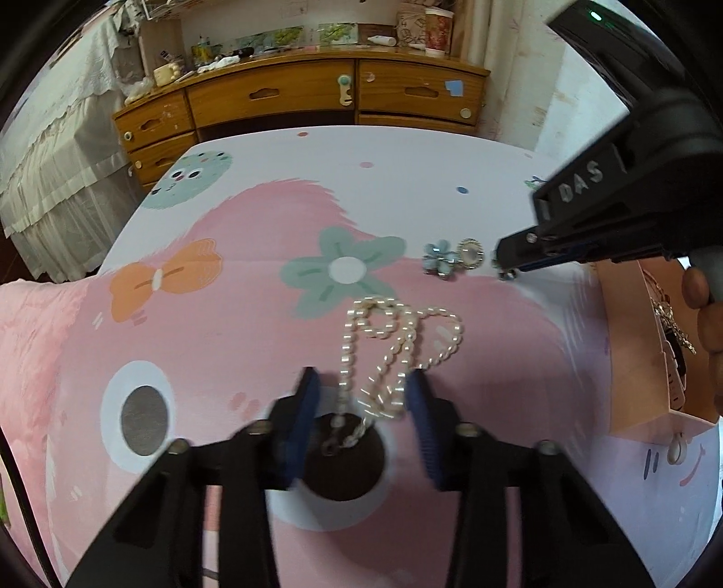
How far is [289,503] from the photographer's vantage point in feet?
0.320

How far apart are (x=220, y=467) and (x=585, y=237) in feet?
0.489

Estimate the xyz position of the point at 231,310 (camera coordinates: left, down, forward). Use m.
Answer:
(0.075, 0.002, 0.151)

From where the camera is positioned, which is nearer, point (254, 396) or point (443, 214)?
point (254, 396)

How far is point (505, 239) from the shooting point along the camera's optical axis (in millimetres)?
145

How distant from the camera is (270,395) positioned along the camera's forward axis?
125 mm

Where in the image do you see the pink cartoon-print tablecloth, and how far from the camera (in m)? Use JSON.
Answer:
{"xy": [226, 344], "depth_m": 0.139}

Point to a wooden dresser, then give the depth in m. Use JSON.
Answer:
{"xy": [316, 95], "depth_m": 0.573}

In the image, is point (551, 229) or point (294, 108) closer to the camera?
point (551, 229)

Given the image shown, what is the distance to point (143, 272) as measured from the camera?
16.8cm

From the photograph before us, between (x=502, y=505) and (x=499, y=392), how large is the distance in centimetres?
8.9

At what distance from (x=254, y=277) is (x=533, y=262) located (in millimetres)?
162

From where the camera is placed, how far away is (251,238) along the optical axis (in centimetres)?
18.3

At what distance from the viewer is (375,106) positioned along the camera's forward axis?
0.601 metres

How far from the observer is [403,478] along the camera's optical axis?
105 millimetres

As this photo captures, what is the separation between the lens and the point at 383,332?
144 mm

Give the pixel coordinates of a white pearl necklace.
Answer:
[407,326]

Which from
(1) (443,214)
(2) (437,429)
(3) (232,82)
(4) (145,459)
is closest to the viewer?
(2) (437,429)

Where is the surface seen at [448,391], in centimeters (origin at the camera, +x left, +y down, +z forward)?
(-4.3, 4.1, 12.7)

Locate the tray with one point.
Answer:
(633, 317)

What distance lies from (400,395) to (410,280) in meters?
0.069
